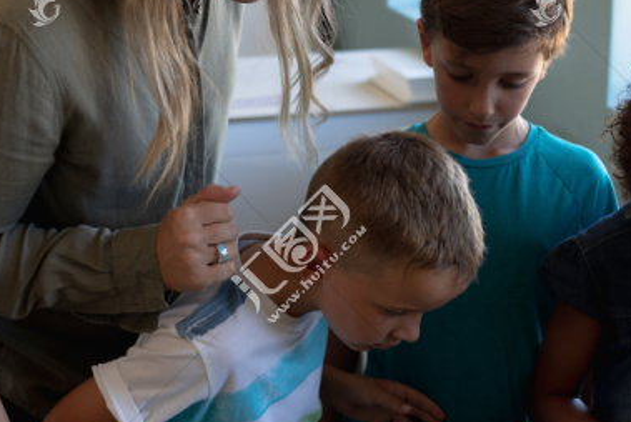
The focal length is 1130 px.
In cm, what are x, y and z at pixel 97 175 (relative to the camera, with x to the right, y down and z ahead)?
(-28, -4, 145)

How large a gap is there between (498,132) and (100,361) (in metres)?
0.68

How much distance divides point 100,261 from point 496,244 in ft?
1.98

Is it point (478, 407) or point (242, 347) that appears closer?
point (242, 347)

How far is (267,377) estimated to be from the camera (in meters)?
1.42

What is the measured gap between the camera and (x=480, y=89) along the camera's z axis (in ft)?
5.41

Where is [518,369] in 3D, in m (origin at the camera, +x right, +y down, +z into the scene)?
(0.30, 0.24, 1.67)

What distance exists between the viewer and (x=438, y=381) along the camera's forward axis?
66.4 inches

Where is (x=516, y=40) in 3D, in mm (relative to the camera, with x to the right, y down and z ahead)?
(287, -241, 1621)

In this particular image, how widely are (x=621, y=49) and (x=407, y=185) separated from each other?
59.2 inches

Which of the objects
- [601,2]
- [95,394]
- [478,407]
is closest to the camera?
[95,394]

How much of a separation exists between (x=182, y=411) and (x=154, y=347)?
0.28ft

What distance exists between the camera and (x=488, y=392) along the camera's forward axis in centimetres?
167

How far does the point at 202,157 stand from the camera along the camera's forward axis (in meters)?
1.59

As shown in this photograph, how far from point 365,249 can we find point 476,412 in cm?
41

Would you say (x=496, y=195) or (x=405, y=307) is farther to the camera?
(x=496, y=195)

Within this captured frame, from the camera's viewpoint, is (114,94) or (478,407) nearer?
(114,94)

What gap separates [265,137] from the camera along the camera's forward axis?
3.18m

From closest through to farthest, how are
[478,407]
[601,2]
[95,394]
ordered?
[95,394] < [478,407] < [601,2]

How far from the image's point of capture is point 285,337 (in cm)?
145

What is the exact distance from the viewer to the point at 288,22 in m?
1.58

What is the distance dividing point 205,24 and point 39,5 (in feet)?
0.92

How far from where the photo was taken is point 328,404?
64.6 inches
